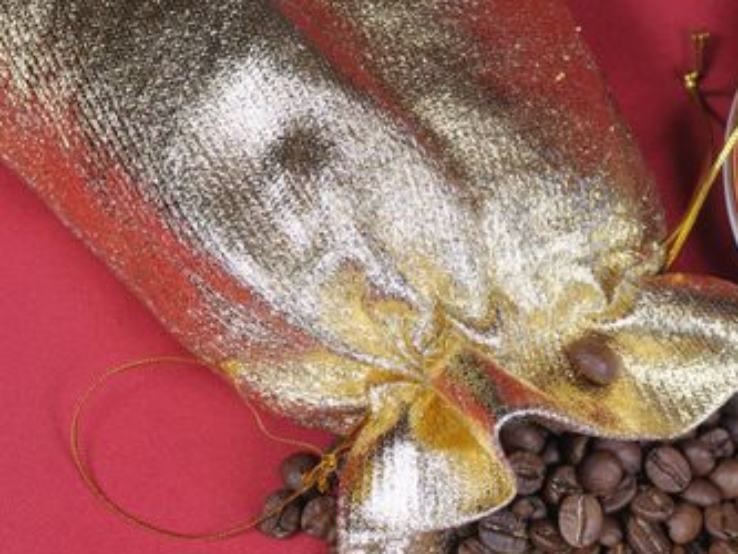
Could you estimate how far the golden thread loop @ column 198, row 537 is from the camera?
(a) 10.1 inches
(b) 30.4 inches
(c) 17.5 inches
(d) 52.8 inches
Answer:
c
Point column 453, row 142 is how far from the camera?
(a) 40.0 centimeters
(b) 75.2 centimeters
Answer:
a
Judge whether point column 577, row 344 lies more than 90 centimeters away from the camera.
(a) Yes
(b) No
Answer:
b
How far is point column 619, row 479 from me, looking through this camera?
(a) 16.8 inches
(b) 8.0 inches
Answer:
a
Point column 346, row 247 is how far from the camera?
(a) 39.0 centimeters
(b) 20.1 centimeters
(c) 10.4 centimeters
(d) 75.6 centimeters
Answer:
a
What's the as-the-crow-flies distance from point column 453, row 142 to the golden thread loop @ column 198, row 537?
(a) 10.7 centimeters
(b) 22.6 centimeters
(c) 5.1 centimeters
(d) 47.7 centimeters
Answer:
a
